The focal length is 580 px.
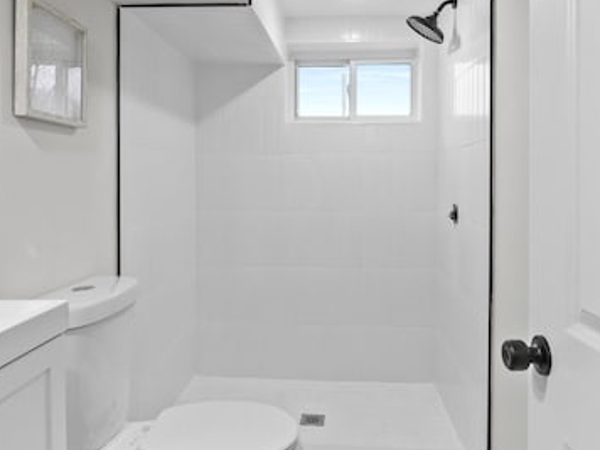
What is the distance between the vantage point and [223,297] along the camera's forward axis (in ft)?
10.9

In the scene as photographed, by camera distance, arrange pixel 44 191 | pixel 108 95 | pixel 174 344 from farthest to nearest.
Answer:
1. pixel 174 344
2. pixel 108 95
3. pixel 44 191

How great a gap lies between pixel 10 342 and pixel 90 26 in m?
1.37

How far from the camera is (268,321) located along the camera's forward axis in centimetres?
331

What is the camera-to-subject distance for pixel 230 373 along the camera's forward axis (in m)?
3.33

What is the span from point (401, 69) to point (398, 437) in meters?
1.95

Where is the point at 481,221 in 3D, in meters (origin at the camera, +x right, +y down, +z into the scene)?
(0.69, -0.02, 2.19)

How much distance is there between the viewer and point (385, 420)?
2.78 meters

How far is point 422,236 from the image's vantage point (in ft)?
10.4

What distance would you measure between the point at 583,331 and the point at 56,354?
2.77 feet

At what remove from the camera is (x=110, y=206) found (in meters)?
2.16

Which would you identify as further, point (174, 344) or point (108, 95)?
point (174, 344)

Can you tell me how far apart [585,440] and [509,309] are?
118 centimetres

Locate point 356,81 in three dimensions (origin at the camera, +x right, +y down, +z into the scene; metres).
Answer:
(0.33, -0.83, 3.30)

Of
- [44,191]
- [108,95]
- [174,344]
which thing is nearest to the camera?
[44,191]

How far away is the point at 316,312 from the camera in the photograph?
329 cm

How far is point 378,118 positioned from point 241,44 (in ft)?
3.04

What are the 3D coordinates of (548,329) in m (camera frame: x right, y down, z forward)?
(0.37, 0.15, 0.86)

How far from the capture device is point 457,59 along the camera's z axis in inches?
101

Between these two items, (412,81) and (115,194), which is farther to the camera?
(412,81)

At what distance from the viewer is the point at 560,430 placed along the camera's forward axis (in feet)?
2.67

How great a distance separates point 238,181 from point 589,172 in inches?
104

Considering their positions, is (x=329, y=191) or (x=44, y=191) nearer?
(x=44, y=191)
